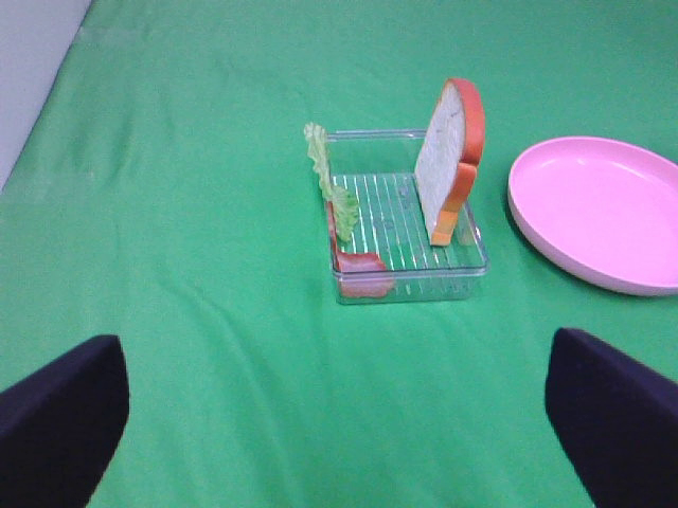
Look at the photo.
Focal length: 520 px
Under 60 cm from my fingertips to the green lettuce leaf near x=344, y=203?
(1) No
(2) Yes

2

